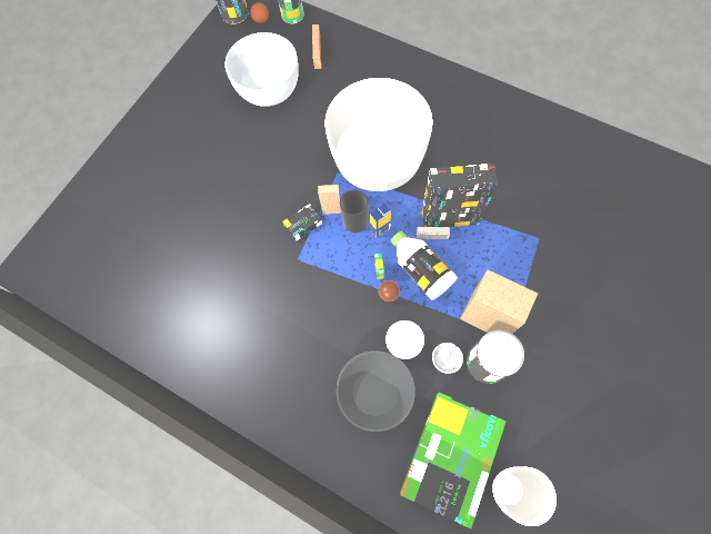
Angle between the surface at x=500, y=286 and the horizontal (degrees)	0 degrees
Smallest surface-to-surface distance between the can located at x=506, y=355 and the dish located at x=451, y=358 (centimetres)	0.8 cm
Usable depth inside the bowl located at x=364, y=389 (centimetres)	3.6 cm
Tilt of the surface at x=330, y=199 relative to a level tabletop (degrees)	90 degrees
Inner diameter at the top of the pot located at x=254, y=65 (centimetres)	14.8 cm
